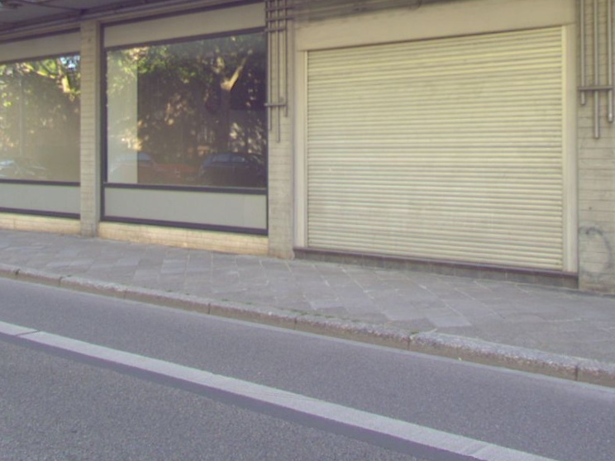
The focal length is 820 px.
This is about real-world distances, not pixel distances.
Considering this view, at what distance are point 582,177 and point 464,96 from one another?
60.0 inches

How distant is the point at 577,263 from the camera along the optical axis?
27.5 feet

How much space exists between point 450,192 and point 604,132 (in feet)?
5.91

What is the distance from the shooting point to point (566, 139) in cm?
837

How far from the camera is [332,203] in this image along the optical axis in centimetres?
1019

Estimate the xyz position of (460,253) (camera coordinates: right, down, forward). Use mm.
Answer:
(1652, 228, 9188)

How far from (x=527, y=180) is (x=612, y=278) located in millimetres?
1232

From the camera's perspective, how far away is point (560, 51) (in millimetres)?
8281

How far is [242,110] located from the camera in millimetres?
21339

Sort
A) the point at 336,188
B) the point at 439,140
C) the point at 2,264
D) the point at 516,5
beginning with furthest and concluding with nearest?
the point at 2,264 → the point at 336,188 → the point at 439,140 → the point at 516,5

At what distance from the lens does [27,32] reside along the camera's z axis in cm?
1378

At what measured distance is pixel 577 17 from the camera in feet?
26.7

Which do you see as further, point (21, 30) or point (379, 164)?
point (21, 30)

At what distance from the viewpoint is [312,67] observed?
33.5ft

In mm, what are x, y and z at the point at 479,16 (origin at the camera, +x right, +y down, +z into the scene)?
(1841, -2238, 8806)

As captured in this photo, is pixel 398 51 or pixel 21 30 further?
pixel 21 30

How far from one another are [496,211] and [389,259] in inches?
56.0

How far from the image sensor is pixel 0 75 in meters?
15.7

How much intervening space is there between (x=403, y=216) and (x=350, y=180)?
2.64 feet

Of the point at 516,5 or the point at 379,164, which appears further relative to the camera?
the point at 379,164

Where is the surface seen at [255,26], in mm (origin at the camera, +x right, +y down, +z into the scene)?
(-685, -2636, 10775)

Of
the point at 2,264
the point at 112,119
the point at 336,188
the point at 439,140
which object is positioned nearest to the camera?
the point at 439,140

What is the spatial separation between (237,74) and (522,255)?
44.6 feet
